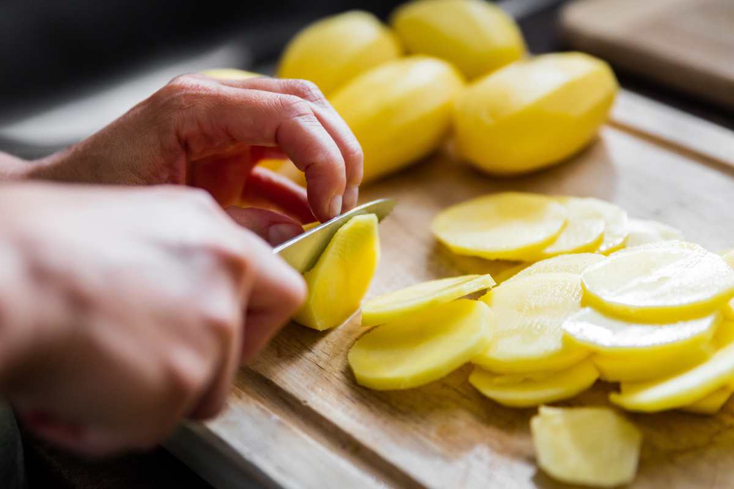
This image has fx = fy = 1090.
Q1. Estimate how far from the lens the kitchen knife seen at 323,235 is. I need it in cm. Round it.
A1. The distance from the camera to the kitchen knife seen at 323,235 is 50 cm.

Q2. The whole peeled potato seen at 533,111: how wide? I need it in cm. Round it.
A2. For the whole peeled potato seen at 533,111, the width is 6 cm.

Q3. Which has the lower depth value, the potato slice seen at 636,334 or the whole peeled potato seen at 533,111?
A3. Of the whole peeled potato seen at 533,111 and the potato slice seen at 636,334, the one nearer the lens is the potato slice.

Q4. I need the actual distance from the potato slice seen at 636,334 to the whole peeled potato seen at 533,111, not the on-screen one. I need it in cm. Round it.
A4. The estimated distance from the whole peeled potato seen at 533,111 to the potato slice seen at 636,334 is 18 cm.

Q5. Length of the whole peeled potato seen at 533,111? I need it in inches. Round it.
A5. The true length of the whole peeled potato seen at 533,111, not its pixel size, is 4 in.

